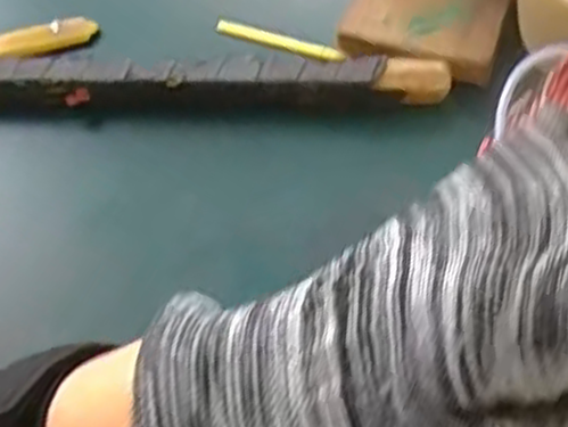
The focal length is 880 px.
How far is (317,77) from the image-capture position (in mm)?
448

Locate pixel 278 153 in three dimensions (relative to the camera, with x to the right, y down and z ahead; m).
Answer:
(-0.002, -0.030, 0.457)

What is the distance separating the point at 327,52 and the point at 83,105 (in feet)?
0.411

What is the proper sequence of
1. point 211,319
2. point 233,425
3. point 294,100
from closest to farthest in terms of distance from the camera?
point 233,425 → point 211,319 → point 294,100

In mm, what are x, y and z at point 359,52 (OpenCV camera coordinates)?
(39, -82, 455)

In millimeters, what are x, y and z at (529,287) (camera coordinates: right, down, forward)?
(47, 14, 162)

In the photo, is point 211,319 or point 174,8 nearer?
point 211,319

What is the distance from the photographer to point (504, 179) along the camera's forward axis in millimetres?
196

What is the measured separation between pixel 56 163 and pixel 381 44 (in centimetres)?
17.6

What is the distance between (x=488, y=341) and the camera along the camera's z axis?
0.163m

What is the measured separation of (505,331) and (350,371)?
36 millimetres

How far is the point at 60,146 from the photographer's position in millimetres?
474

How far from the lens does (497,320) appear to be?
0.162m

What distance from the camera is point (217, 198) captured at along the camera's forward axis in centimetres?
46.3

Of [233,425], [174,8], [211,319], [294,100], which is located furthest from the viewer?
[174,8]

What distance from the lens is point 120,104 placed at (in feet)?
1.541

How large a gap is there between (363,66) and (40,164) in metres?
0.171

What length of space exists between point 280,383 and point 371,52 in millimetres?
291

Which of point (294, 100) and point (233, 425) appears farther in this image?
point (294, 100)

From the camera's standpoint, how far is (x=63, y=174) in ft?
1.545

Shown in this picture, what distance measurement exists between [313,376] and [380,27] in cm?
31.0

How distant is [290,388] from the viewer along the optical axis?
0.190 meters
